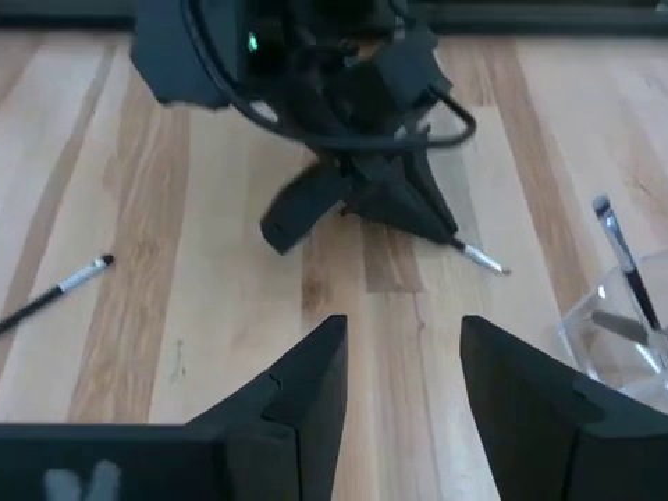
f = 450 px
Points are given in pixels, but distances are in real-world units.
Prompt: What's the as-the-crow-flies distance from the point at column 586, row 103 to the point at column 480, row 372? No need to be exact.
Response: Approximately 40 cm.

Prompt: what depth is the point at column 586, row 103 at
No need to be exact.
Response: Depth: 40 cm.

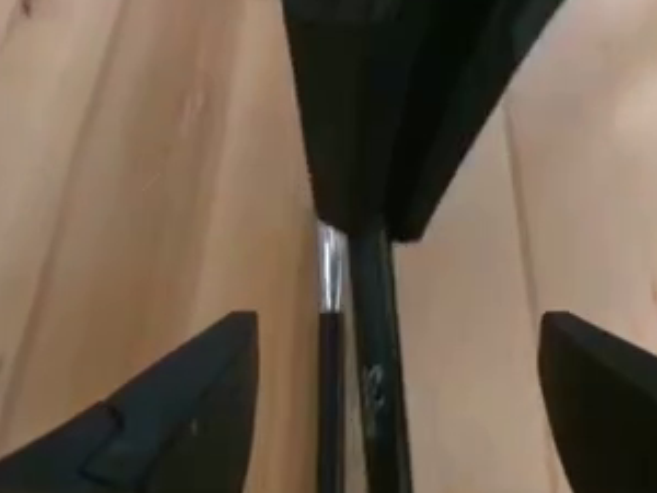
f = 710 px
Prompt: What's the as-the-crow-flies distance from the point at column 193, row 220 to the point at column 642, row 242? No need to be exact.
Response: Approximately 14 cm.

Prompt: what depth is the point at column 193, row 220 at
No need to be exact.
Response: Depth: 18 cm.

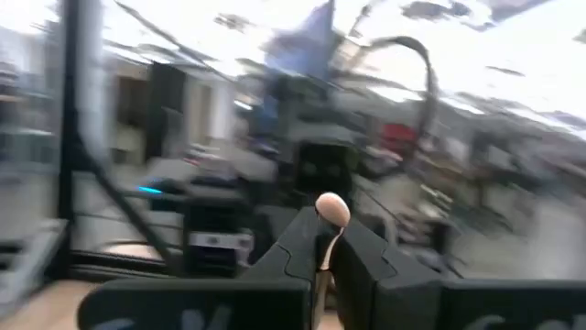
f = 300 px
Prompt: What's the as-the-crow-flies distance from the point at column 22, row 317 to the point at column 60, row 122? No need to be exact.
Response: Approximately 28 cm.

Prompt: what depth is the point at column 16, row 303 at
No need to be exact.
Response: Depth: 42 cm.

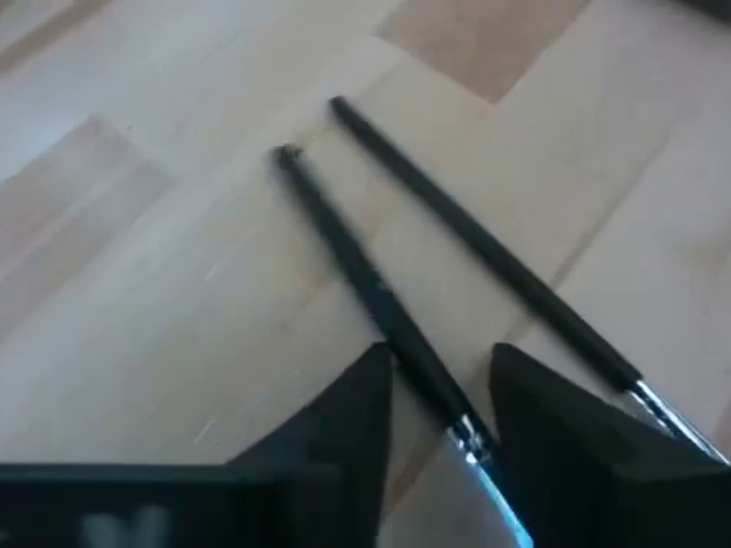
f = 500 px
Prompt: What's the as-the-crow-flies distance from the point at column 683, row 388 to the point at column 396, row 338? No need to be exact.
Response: Approximately 5 cm.

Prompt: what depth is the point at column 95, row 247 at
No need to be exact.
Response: Depth: 12 cm.

